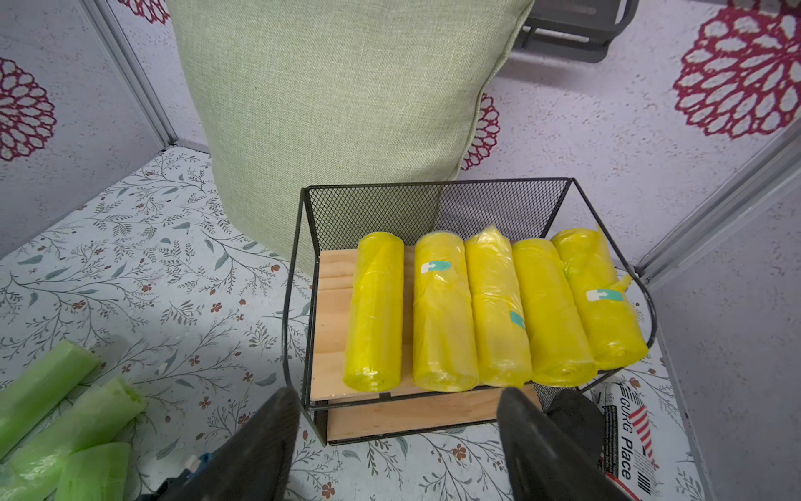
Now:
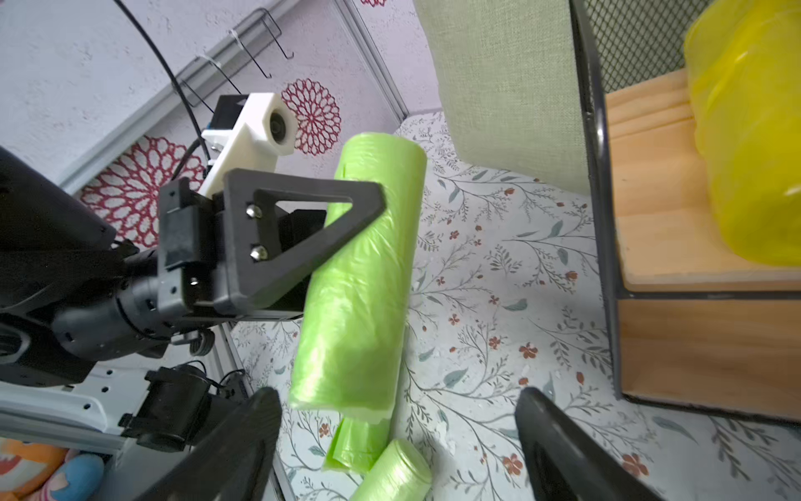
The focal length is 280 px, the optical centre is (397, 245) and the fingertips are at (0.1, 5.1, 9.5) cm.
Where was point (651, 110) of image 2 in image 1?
[346, 274]
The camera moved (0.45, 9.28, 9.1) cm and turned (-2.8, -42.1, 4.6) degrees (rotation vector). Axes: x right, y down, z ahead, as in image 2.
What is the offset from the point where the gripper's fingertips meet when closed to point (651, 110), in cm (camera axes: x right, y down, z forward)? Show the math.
In image 1: (346, 274)
Lens distortion: small, but non-square pixels can throw off triangulation
Depth ≈ 18.5 cm
Right of the camera ≈ 16.8 cm
Down from the camera ≈ -8.3 cm
From the fingertips = (right, down, depth) - fingertips = (16.8, -8.3, 18.5) - (0.1, 5.1, 9.5) = (16.7, -13.4, 9.0) cm
Is that point where the fingertips would close? no
